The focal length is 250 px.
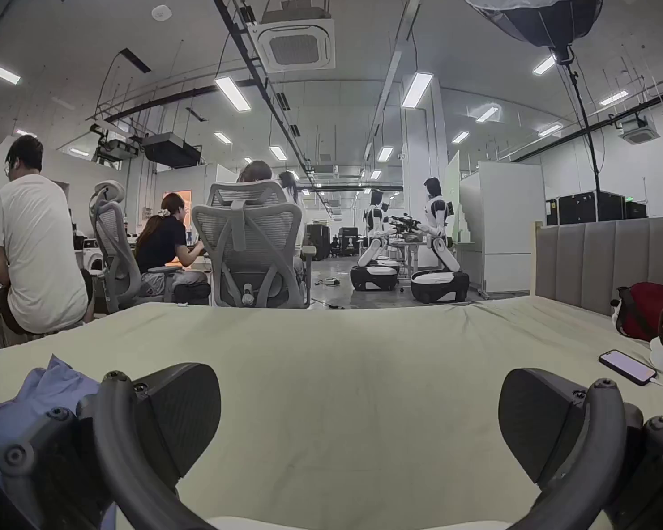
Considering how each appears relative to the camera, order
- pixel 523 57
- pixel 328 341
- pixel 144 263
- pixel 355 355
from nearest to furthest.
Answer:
pixel 355 355
pixel 328 341
pixel 144 263
pixel 523 57

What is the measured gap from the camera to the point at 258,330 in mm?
809

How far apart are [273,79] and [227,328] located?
6509mm

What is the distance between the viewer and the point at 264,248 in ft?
3.69

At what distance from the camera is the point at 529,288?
8.666 feet

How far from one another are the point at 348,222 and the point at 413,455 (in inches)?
287.55

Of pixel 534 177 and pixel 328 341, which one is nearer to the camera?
pixel 328 341

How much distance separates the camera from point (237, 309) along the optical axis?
1065 millimetres

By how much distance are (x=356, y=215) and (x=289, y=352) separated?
6.92 metres

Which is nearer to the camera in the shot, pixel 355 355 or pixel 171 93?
pixel 355 355

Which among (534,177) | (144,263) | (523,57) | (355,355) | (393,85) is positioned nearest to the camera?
(355,355)

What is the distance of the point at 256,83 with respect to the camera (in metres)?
3.56

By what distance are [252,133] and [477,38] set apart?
20.641 feet

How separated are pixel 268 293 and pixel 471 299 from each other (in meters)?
2.55

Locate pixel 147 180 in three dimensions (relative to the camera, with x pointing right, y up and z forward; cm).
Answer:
(-534.0, 227.6, 585.2)

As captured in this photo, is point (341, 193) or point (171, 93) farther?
point (341, 193)

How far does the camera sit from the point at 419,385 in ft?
1.48

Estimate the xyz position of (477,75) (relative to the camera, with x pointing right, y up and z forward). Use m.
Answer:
(3.419, 4.588, 4.308)

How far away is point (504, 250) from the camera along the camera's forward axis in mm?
2681

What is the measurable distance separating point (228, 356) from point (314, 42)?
336.8 centimetres

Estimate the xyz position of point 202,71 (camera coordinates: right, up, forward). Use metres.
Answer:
(-2.706, 3.723, 3.698)

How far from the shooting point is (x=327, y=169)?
25.130 feet

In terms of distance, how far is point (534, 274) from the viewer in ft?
3.26
